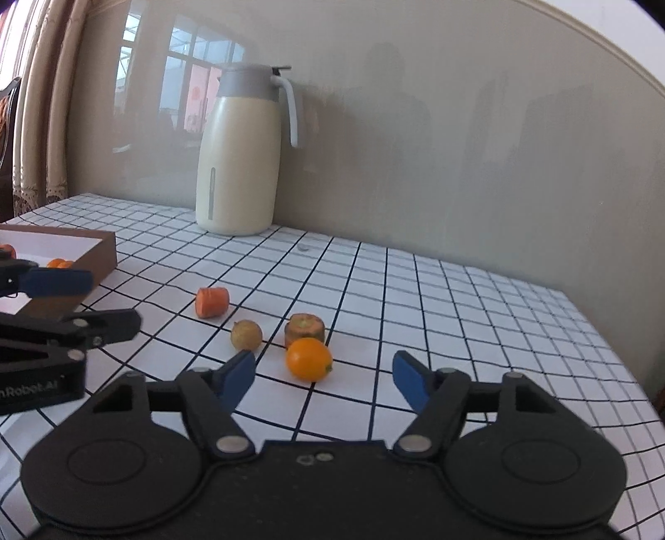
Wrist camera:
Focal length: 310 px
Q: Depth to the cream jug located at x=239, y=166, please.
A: around 413mm
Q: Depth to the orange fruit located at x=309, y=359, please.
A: around 212mm
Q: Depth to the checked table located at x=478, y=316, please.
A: around 353mm
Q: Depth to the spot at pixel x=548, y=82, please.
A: around 350mm
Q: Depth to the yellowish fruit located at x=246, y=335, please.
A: around 232mm
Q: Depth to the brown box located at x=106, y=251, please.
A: around 290mm
